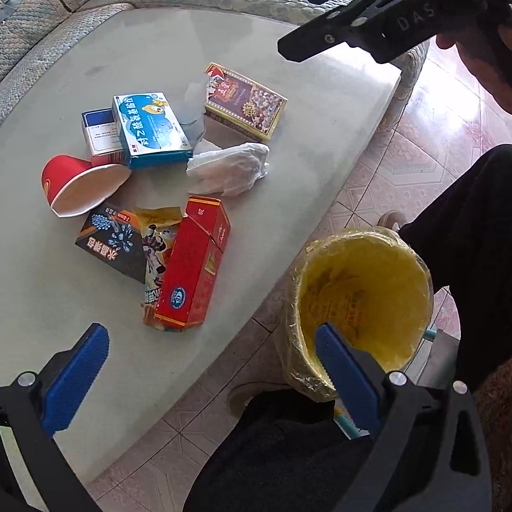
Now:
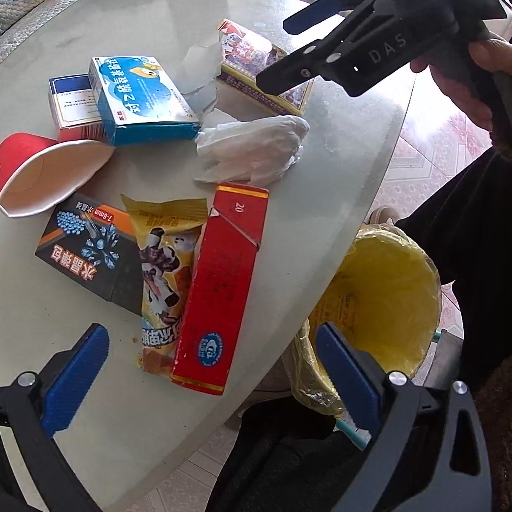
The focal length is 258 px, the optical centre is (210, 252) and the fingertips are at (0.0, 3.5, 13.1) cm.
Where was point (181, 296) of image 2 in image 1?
[167, 267]
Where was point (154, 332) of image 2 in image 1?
[151, 292]
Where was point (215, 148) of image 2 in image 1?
[197, 170]
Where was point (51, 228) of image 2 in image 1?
[87, 225]
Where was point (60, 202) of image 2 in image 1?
[94, 207]
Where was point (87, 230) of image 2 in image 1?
[112, 227]
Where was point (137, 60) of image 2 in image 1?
[148, 98]
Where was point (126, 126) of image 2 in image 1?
[138, 156]
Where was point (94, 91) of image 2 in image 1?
[116, 124]
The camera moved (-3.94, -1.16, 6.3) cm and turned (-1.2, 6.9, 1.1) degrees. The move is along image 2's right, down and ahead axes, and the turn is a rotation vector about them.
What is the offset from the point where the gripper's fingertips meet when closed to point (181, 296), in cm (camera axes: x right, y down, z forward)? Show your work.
Same point in image 1: (167, 267)
Lens distortion: small
With the camera's turn undone = (167, 267) rotated by (1.2, -6.9, -1.1) degrees = (135, 263)
Parallax in x = 135 − 181 = -46 px
Pixels from centre = 135 − 210 = -75 px
Depth = (focal length × move right − pixels from centre × move ahead) / parallax = (258 × (-3.94) − (-75) × 6.3) / (-46) = (-1016.52 − (-472.5)) / (-46) = -544.02 / (-46) = 11.8 cm
Right of the camera = (x − centre x) × depth / focal length = (181 − 210) × 11.8 / 258 = -1.3 cm
Down from the camera = (y − centre y) × depth / focal length = (296 − 252) × 11.8 / 258 = 2.0 cm
Offset = (right, down, depth) − fingertips = (-1.3, 2.0, 11.8) − (0.0, 3.5, 13.1) = (-1.3, -1.5, -1.3) cm
Between the fingers? maybe
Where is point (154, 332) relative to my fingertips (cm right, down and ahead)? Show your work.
Same point in image 1: (151, 292)
Lens distortion: small
With the camera's turn undone = (151, 292) rotated by (1.2, -6.9, -1.1) degrees = (118, 289)
Parallax in y = 289 − 332 = -43 px
Pixels from centre = 289 − 252 = 37 px
Depth = (focal length × move down − pixels from centre × move ahead) / parallax = (258 × (-1.16) − 37 × 6.3) / (-43) = (-299.28 − 233.1) / (-43) = -532.38 / (-43) = 12.4 cm
Right of the camera ≈ -2.8 cm
Down from the camera ≈ 4.1 cm
Offset = (right, down, depth) − fingertips = (-2.8, 4.1, 12.4) − (0.0, 3.5, 13.1) = (-2.8, 0.6, -0.7) cm
Between the fingers? maybe
